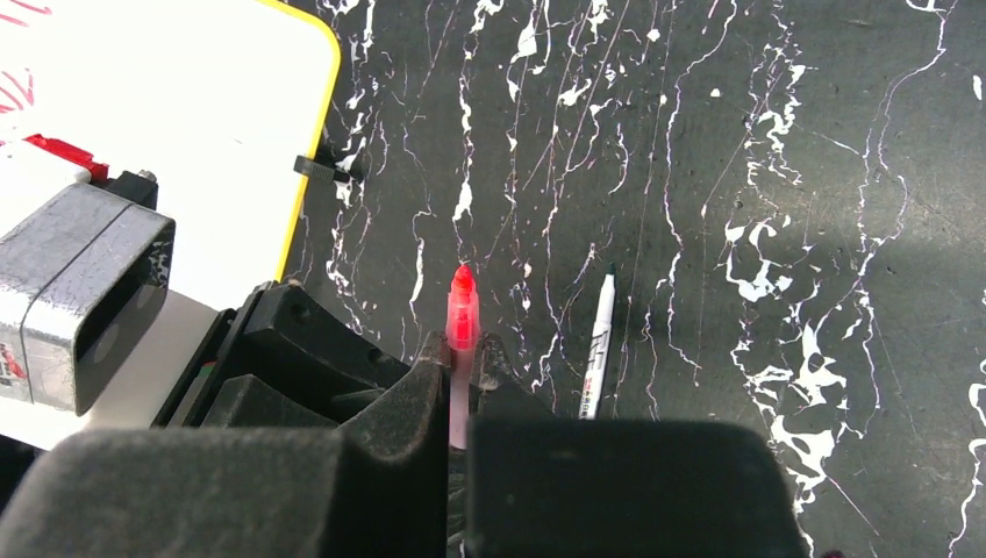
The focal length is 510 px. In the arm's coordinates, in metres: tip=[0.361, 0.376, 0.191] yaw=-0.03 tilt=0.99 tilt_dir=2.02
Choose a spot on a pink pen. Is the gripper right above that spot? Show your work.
Pink pen: at (463, 299)
Where the gripper would land: (646, 305)
Error right in the image ≈ 0.010 m (measured parallel to the ground, though from here the point appears left of the landing spot)
Error up in the image ≈ 0.014 m
Image right, in the arm's axes = (cos(yaw), sin(yaw)) = (cos(-0.03), sin(-0.03)) = (1.000, -0.030)
Image up, in the arm's axes = (-sin(yaw), cos(yaw)) = (0.030, 1.000)
Move = error right · image right + error up · image up = 0.010 · (1.000, -0.030) + 0.014 · (0.030, 1.000) = (0.010, 0.014) m
Goal = tip + move = (0.361, 0.376) + (0.010, 0.014) = (0.371, 0.390) m
Length of the move = √(0.010² + 0.014²) = 0.017 m
Lined up (within 0.02 m)? 0.017 < 0.02, so yes
